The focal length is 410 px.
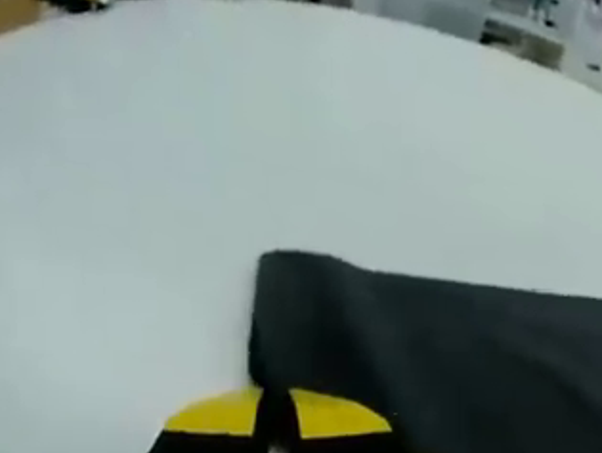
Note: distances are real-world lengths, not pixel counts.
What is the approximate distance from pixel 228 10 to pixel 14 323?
28.53 inches

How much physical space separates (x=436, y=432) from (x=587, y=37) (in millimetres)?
2306

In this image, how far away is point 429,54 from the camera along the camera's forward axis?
1.858 ft

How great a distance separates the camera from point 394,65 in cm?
48.0

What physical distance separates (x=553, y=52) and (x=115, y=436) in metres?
2.507

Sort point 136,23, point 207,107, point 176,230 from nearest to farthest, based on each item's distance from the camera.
1. point 176,230
2. point 207,107
3. point 136,23

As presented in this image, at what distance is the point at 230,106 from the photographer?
31.8 cm

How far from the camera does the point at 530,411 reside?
0.129 m

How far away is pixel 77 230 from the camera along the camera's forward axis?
183 millimetres

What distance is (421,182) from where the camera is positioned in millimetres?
256

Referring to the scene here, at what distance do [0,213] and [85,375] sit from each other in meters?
0.126

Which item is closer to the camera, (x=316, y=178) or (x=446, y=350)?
(x=446, y=350)

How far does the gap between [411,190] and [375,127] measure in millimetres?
90

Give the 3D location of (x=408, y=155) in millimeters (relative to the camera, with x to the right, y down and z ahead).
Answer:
(77, -50, 283)

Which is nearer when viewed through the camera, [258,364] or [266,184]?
[258,364]

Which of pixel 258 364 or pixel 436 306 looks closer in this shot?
pixel 258 364

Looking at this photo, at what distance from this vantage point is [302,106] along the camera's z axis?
33.3 cm

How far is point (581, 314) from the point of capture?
171mm

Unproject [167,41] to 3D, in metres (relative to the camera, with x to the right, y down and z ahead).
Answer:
(-0.176, -0.249, 0.484)

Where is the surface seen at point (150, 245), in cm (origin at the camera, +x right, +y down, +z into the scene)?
(-7.1, 0.9, 18.2)

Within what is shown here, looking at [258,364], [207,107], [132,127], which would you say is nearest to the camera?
[258,364]

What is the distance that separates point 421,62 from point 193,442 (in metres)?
0.553

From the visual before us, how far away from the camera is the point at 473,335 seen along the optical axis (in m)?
0.157
